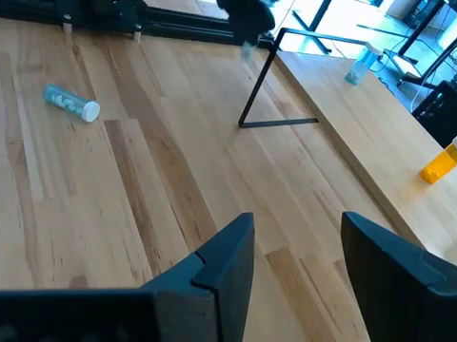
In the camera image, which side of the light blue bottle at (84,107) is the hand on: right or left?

right

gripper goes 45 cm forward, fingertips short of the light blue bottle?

no

